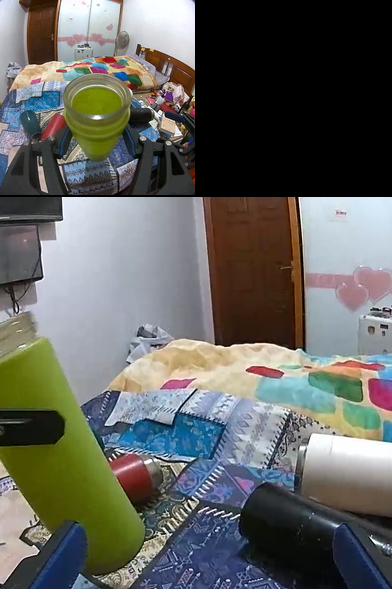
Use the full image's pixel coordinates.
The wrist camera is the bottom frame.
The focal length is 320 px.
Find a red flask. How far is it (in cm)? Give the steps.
Position in the image: (135, 471)
Edge pixels: (127, 453), (155, 496)
Size in pixels = √((155 - 127)² + (496 - 453)²) = 51 px
Real size ≈ 6.3 cm
Depth = focal length · real size / size in pixels = 320 · 6.3 / 51 = 39.5 cm
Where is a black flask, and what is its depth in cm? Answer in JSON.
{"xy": [320, 531], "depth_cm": 24.1}
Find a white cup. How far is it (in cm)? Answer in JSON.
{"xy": [360, 474], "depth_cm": 29.8}
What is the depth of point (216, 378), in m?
0.754
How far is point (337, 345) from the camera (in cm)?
197.1
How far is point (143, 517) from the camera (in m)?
0.367
